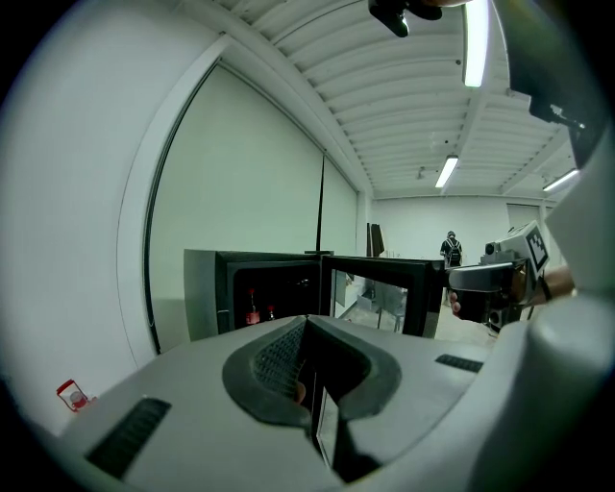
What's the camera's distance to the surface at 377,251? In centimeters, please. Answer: About 330.9 centimeters from the camera.
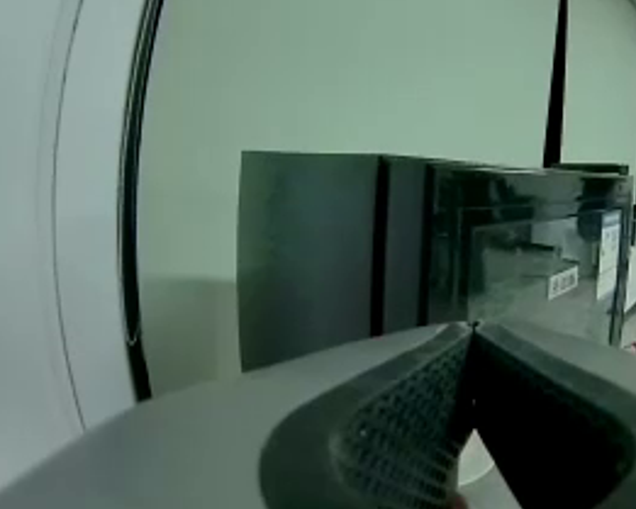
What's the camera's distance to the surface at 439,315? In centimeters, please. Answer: About 22.2 centimeters from the camera.
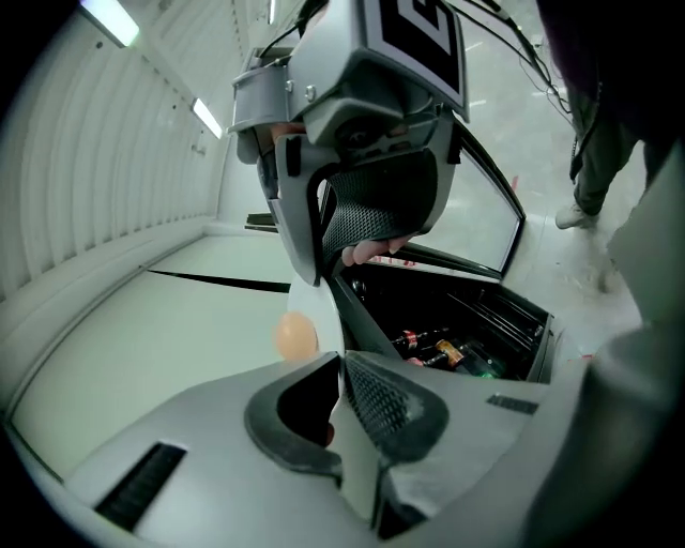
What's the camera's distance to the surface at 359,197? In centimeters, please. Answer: About 12.9 centimeters from the camera.
